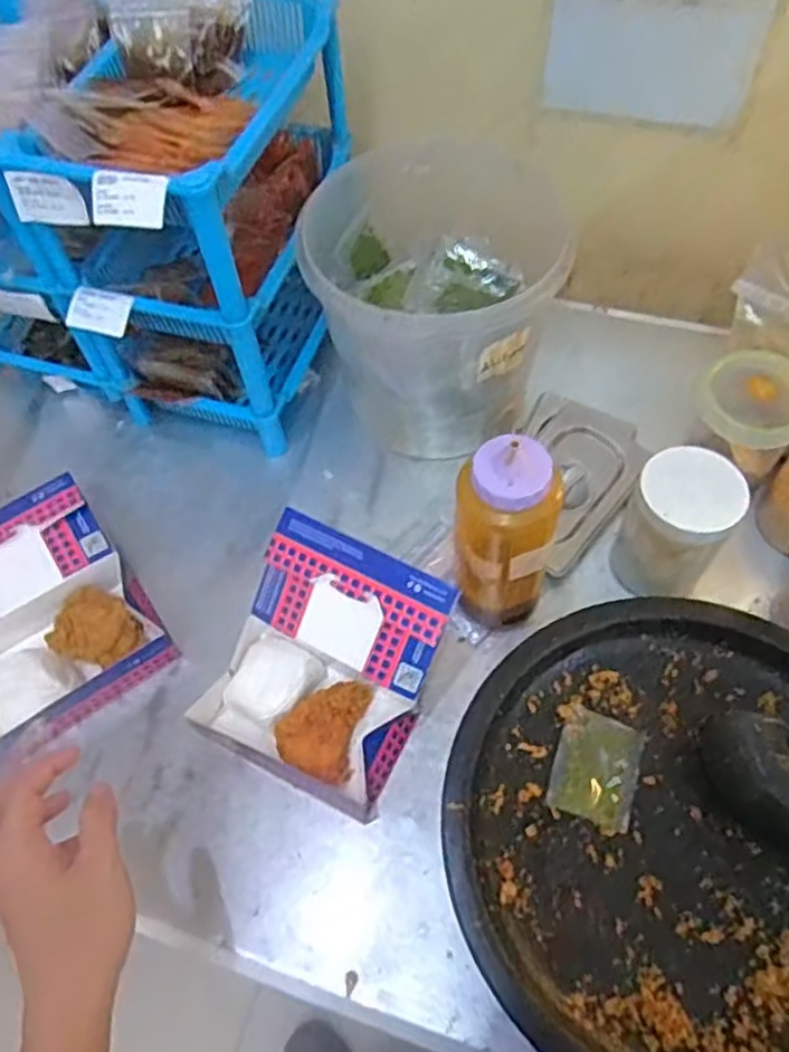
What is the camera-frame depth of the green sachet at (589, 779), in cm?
62.6
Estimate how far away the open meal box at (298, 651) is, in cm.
66.5
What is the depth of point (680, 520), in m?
0.665
